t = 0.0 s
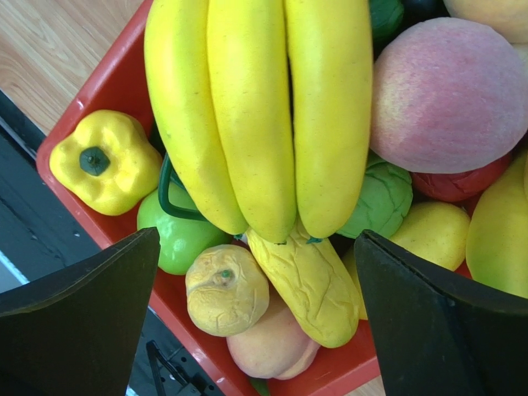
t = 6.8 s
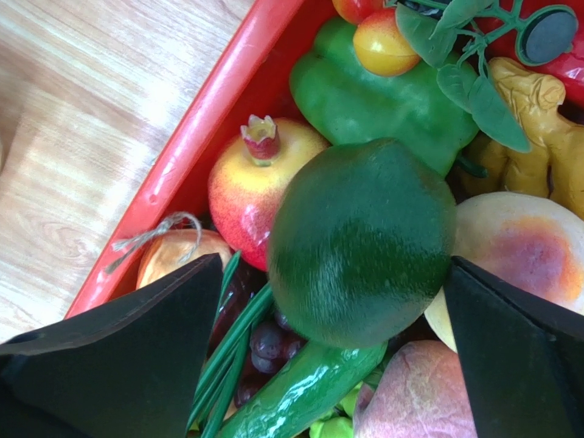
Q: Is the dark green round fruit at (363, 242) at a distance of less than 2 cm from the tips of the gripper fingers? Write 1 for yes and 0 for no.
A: 0
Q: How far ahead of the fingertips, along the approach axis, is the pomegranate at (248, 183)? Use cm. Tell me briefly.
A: Estimated 4.0 cm.
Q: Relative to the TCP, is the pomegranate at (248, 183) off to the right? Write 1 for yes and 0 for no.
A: 0
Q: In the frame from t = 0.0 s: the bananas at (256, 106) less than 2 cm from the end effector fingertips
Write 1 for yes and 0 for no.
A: 0
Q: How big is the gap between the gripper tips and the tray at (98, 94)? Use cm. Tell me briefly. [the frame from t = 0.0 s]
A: I estimate 18.4 cm.
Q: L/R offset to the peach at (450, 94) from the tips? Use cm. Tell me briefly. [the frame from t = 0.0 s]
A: Just about 8.2 cm to the right.
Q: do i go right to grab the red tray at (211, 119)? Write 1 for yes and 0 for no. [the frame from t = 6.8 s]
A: 0
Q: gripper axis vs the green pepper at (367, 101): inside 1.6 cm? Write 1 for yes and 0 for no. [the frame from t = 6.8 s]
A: 0
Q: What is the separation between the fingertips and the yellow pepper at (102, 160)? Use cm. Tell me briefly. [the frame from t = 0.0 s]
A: The yellow pepper at (102, 160) is 15.6 cm away.
